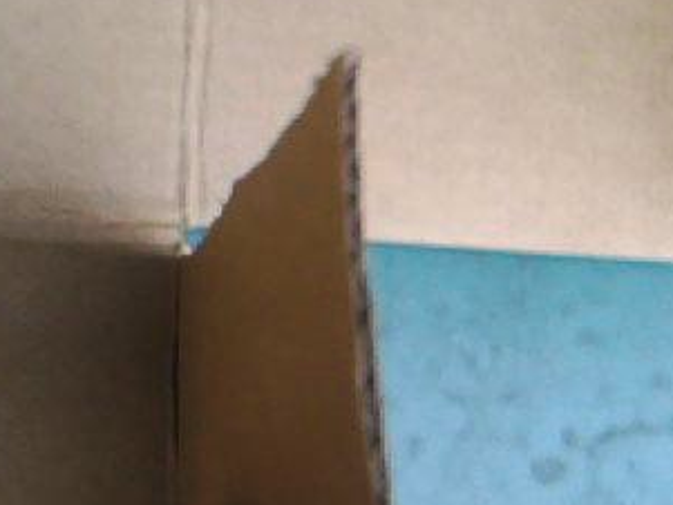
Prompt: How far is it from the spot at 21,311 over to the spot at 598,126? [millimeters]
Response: Just about 103 millimeters.

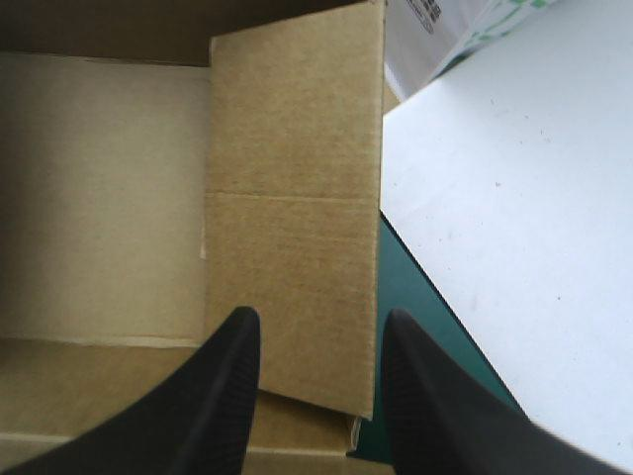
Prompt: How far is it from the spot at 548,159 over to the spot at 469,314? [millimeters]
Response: Just about 133 millimeters.

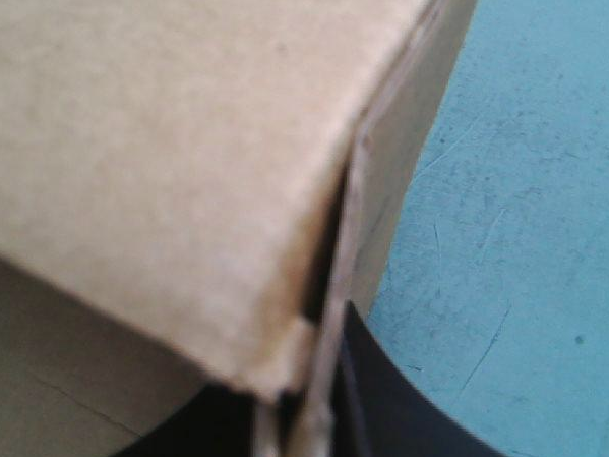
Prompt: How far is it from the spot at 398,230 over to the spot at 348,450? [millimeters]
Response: Just about 194 millimeters.

